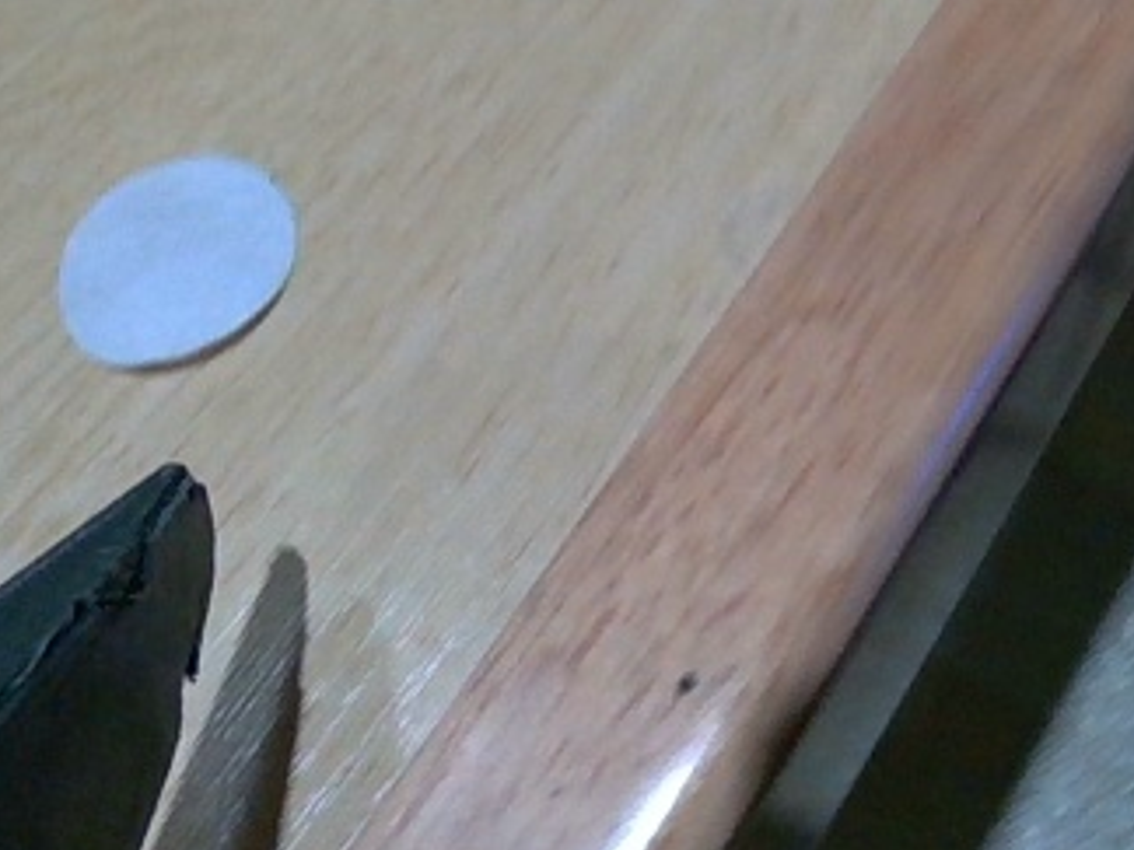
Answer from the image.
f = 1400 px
**Is the white disc more than 4.3 cm wide, edge to edge?**
no

